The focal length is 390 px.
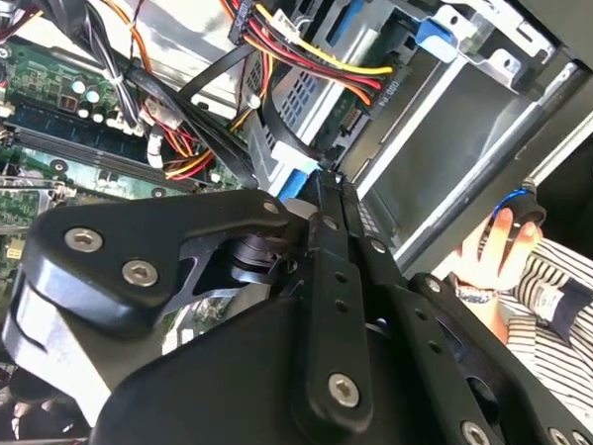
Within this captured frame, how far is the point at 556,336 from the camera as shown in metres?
0.669

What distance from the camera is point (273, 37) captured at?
0.158 m

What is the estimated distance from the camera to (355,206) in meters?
0.145

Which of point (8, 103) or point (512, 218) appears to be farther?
point (512, 218)

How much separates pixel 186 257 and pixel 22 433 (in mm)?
301

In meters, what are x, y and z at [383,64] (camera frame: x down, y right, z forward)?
(-0.064, 0.035, 0.158)

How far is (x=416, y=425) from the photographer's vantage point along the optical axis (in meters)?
0.070

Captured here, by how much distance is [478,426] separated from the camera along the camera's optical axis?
0.066m

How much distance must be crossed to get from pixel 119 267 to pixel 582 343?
2.555 feet

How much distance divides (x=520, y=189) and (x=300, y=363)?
450 mm

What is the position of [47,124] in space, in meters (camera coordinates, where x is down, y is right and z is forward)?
(-0.064, -0.162, 0.254)

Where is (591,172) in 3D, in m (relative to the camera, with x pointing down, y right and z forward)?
(-0.089, 0.526, 0.685)

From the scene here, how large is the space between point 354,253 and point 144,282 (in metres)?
0.070

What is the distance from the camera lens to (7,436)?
0.282 m

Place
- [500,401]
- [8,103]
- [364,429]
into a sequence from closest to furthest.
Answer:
[364,429] < [500,401] < [8,103]

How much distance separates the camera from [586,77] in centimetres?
16.2

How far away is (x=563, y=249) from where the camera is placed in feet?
2.149

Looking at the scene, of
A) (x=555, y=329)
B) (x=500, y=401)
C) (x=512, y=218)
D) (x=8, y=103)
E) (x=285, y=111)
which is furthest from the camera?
(x=555, y=329)

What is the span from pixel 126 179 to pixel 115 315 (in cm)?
27.6

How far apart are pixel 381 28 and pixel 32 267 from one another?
0.480ft

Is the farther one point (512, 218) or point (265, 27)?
point (512, 218)

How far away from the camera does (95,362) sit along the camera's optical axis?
6.3 centimetres

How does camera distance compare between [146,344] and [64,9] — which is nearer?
[146,344]
